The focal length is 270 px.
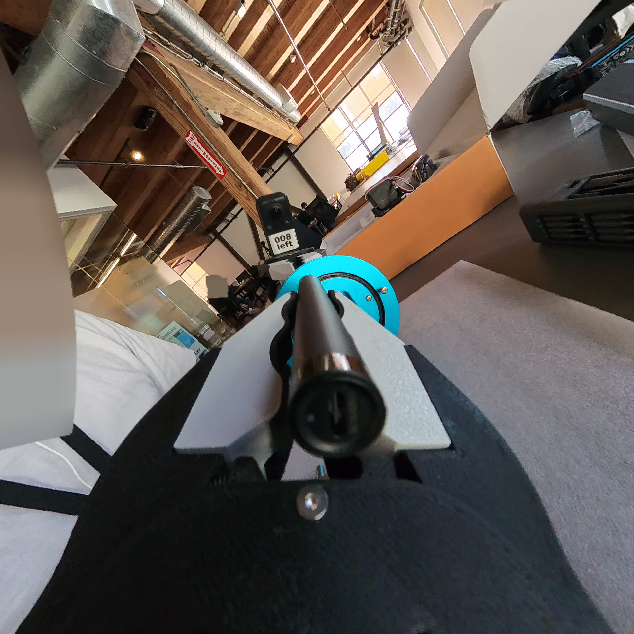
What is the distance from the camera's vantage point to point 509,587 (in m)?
0.040

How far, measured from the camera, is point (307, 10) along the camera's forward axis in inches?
162.57

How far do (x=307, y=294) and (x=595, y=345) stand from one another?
15.8 centimetres

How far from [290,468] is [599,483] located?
19.7cm

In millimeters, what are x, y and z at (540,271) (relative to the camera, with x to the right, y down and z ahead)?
(180, -37, 214)

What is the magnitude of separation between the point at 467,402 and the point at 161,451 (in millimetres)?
80

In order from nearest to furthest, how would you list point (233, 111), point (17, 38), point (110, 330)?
1. point (110, 330)
2. point (17, 38)
3. point (233, 111)

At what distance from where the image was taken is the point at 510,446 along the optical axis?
132 mm

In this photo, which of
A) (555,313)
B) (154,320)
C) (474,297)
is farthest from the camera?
(154,320)

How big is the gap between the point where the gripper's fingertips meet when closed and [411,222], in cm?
28.2

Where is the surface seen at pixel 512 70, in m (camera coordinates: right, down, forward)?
(0.222, -0.279, 0.301)

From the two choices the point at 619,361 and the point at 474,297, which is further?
the point at 474,297

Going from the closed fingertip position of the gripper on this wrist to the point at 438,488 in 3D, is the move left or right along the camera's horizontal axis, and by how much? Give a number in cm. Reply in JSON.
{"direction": "right", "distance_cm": 2.7}

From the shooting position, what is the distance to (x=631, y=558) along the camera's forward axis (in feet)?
0.282

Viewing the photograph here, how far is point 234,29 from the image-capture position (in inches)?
127.12

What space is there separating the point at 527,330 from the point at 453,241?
0.740ft

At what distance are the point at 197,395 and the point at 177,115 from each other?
3216 millimetres

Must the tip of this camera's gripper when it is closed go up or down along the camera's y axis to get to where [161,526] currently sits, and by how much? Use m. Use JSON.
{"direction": "down", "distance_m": 0.050}

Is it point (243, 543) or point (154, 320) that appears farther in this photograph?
point (154, 320)

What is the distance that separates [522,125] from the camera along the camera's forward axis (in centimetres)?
58.1

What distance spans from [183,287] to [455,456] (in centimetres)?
420.4

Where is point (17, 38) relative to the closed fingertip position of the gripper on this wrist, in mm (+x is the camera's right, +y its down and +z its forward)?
(-1927, -1781, 1558)

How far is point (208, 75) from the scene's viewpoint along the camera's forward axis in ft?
10.859

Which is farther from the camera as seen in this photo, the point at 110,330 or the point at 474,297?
the point at 110,330

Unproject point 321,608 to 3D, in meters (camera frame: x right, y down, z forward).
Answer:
(0.001, 0.042, 0.039)

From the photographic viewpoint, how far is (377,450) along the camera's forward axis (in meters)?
0.065

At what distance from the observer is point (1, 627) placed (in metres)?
0.175
